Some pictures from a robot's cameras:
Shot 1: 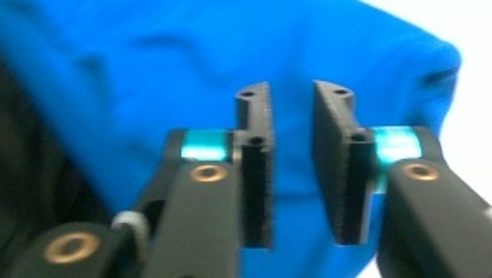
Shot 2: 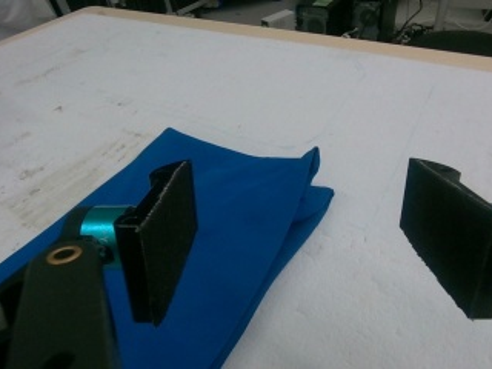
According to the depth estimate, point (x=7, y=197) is twenty-nine centimetres from the camera.
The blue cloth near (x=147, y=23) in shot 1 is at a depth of twenty-two centimetres.
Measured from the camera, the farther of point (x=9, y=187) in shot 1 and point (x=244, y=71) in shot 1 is point (x=9, y=187) in shot 1.
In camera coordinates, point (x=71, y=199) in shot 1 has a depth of thirty-four centimetres.
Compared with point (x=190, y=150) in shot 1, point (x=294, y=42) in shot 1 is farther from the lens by twelve centimetres.
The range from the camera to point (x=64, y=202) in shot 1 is thirty-four centimetres.
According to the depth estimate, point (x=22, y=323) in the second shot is five centimetres from the camera.
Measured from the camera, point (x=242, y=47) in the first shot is twenty-one centimetres away.
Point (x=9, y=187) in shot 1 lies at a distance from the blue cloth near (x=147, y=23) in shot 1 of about eighteen centimetres.
